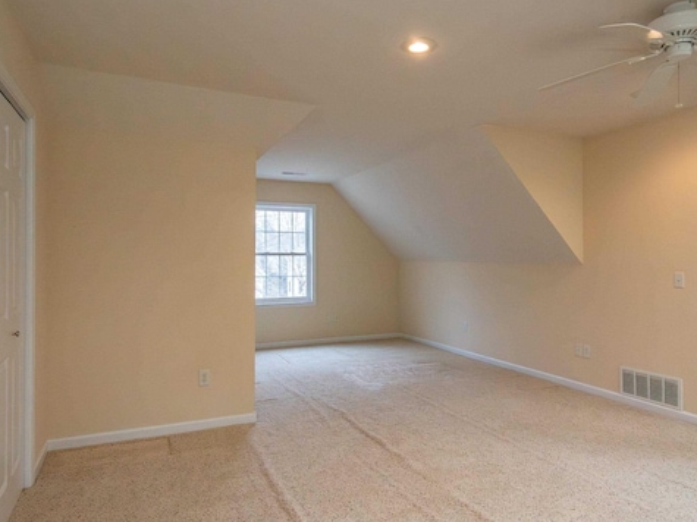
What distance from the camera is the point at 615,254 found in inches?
165

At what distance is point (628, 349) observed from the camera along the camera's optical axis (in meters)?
4.07

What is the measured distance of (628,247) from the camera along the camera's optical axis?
4.07 meters

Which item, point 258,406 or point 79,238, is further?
point 258,406

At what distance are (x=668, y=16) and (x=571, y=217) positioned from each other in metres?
2.77

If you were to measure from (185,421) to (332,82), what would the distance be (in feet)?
8.71

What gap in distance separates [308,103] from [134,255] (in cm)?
166

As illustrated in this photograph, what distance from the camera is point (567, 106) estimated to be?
3537 mm

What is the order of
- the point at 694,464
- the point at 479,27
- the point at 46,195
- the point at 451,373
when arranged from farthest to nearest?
the point at 451,373 > the point at 46,195 > the point at 694,464 > the point at 479,27

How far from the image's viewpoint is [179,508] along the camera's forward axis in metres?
2.65

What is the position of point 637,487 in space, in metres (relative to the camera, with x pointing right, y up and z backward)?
(1.58, -1.24, -2.60)

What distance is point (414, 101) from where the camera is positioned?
355 cm

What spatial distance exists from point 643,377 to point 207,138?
3.98 metres

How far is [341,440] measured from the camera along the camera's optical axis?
3.48 m

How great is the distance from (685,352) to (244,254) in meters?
3.50

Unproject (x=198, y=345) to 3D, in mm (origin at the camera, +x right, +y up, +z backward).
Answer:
(-1113, -632, -3857)

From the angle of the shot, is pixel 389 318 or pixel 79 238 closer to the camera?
pixel 79 238

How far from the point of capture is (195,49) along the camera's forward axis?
107 inches

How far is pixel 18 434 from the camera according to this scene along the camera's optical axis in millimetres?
2826

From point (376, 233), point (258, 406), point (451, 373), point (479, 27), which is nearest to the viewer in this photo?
point (479, 27)

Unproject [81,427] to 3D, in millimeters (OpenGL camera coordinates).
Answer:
(-1801, -1130, -3566)

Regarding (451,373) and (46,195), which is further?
(451,373)

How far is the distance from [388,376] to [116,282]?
285 cm
